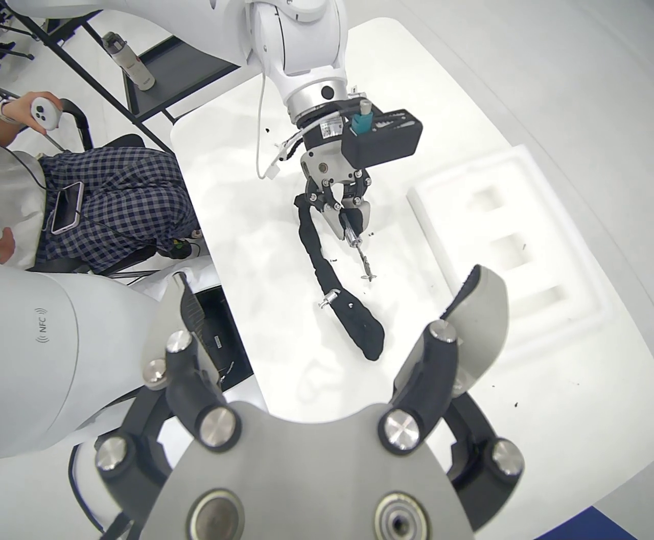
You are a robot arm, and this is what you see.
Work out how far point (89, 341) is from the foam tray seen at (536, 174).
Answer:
70.6cm
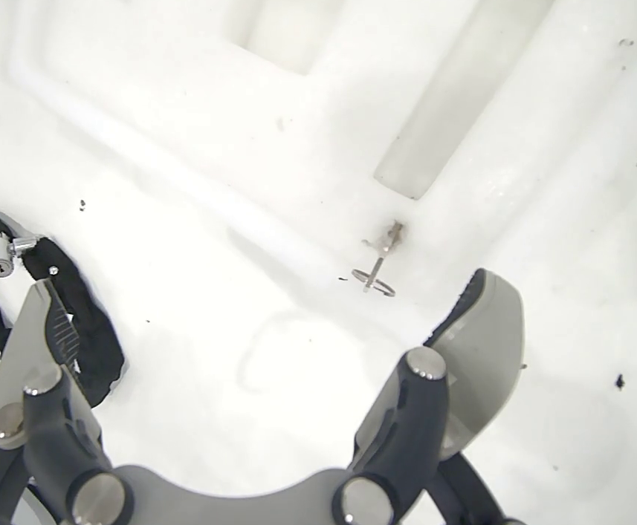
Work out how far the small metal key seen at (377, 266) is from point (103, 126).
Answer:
18.0cm
